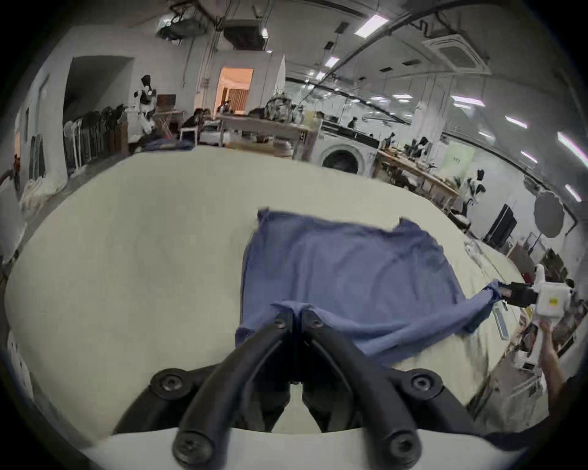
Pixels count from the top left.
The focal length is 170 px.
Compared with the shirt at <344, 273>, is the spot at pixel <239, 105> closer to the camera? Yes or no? No
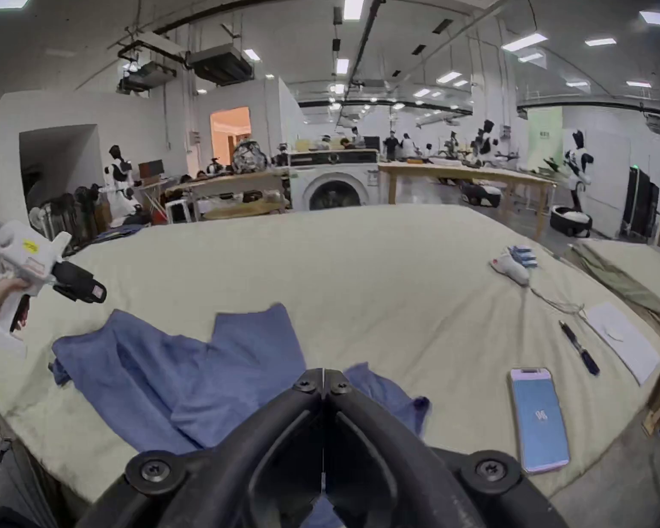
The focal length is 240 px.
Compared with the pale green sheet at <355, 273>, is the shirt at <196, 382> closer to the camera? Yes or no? Yes
